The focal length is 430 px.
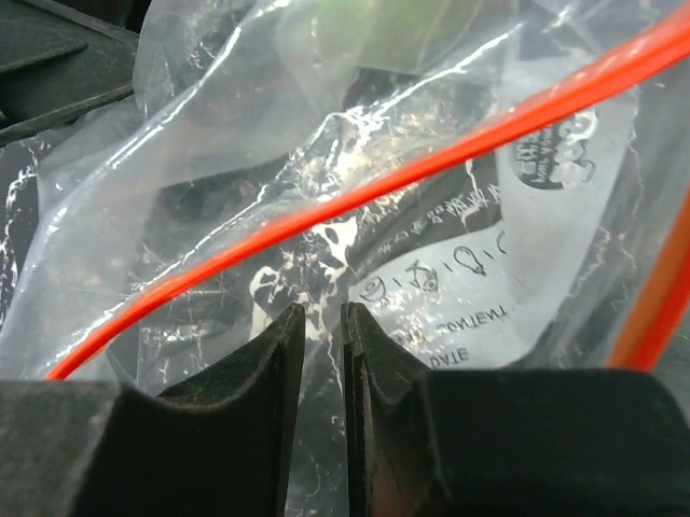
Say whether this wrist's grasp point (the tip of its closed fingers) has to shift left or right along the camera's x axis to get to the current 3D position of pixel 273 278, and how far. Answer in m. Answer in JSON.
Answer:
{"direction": "left", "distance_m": 0.030}

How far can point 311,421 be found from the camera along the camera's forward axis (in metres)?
0.207

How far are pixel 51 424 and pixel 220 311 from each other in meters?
0.216

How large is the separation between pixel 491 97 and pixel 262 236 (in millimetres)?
127

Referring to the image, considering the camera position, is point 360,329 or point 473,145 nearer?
point 360,329

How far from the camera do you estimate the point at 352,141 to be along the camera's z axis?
0.201m

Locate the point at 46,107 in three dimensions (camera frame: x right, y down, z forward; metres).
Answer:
(-0.130, -0.068, 0.182)

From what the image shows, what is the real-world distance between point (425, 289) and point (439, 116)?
0.074m

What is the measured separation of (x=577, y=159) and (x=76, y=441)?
0.548 feet

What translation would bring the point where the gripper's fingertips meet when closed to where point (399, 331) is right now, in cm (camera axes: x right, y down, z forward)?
(3.1, 1.3, 3.4)

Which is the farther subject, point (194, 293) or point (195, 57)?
point (194, 293)

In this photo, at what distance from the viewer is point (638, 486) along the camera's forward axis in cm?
2.9

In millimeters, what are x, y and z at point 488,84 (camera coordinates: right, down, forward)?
(58, -72, 170)

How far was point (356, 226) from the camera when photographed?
198mm

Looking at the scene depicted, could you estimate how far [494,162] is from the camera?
16.7 centimetres

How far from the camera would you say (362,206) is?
0.646ft

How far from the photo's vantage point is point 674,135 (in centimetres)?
13.8

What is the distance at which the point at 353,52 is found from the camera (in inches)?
7.73

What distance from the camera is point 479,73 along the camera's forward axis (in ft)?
0.566

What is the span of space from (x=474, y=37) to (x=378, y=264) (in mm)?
103

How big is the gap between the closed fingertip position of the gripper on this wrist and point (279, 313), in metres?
0.025

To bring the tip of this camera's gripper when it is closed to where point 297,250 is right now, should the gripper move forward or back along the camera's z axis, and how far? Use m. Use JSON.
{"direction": "forward", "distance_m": 0.066}

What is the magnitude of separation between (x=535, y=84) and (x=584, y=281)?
0.077 meters

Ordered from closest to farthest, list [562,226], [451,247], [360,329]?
[360,329]
[562,226]
[451,247]

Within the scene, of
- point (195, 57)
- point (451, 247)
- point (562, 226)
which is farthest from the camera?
point (195, 57)

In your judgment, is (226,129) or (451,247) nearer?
(451,247)

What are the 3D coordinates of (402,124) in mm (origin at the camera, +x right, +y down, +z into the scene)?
(25, -62, 189)
